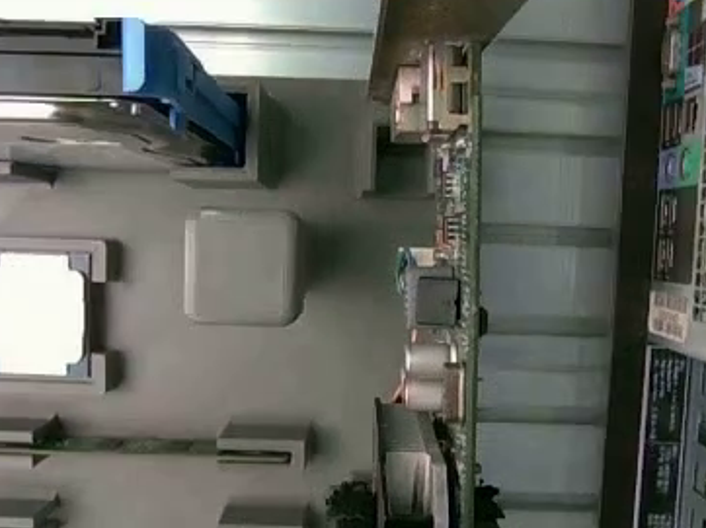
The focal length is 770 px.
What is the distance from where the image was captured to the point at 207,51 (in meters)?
0.334

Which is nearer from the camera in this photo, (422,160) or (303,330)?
(422,160)

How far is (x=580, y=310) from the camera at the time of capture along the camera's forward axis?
0.334m

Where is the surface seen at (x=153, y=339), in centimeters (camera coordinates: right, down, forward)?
(-8.6, 3.3, 33.2)

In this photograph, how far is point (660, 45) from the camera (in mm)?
312

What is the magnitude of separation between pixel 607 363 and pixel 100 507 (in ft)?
0.750

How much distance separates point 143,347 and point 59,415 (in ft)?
0.155

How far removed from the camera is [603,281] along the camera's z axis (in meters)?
0.333

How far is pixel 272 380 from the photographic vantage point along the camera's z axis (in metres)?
0.333

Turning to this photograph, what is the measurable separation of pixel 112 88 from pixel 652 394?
0.814 ft

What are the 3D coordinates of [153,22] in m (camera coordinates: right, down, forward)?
(-0.085, -0.103, 0.334)

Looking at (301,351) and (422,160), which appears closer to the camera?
(422,160)

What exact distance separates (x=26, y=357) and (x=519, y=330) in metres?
0.209

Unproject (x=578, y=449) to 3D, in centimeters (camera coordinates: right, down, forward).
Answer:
(10.0, 8.3, 33.6)

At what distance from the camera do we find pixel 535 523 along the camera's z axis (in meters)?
0.337

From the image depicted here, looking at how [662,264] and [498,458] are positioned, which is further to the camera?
[498,458]

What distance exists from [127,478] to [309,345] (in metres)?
0.098

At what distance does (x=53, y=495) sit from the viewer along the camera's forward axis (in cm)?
33.3

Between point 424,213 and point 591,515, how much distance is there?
6.09 inches

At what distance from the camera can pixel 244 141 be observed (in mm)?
296

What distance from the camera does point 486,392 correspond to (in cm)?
33.7
